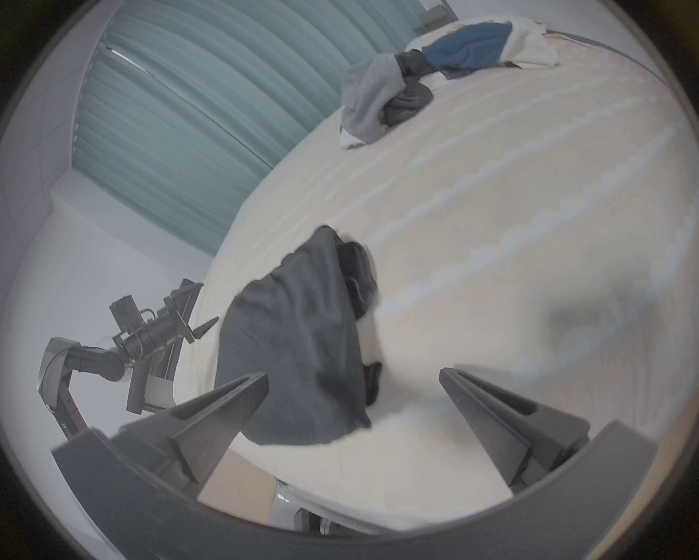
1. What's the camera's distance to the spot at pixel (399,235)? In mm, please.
Approximately 171 millimeters
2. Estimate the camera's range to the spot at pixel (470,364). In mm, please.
Approximately 93 millimeters
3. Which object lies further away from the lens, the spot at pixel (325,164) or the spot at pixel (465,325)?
The spot at pixel (325,164)
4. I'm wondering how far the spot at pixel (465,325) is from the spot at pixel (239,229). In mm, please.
Approximately 983 millimeters
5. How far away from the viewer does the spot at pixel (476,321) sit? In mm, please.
Approximately 101 millimeters
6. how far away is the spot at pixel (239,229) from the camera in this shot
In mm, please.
Approximately 826 millimeters
